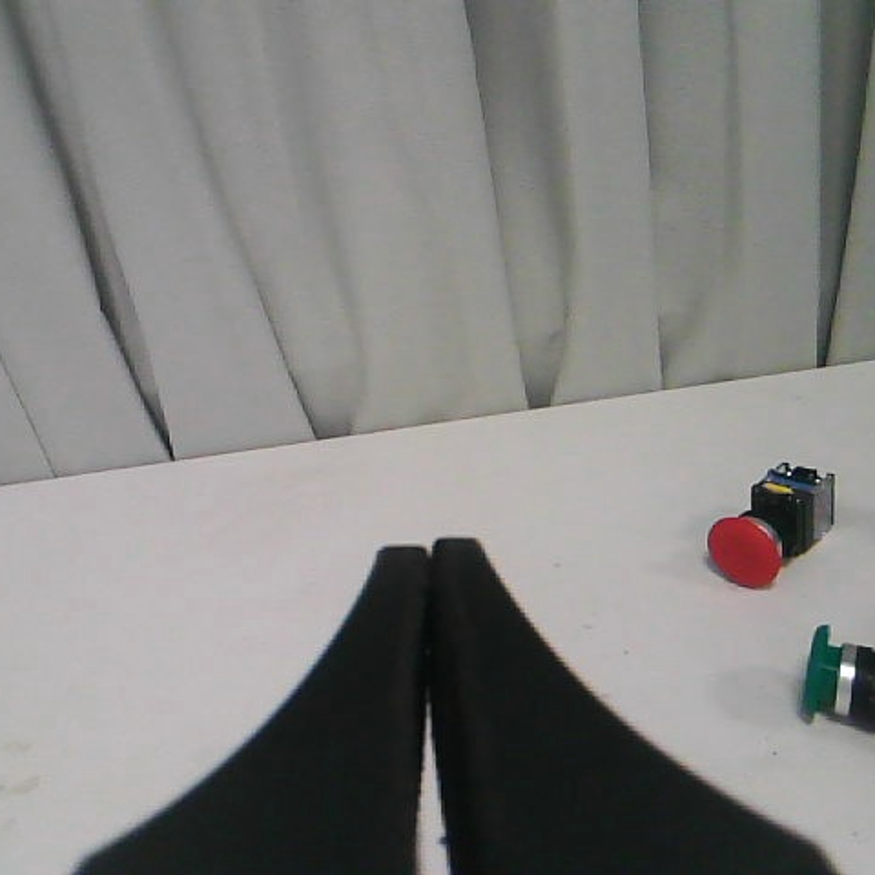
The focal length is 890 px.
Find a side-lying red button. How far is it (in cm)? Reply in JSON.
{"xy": [742, 549], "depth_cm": 45.1}
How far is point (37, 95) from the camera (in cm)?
57.5
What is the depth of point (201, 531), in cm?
59.3
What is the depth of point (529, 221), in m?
0.629
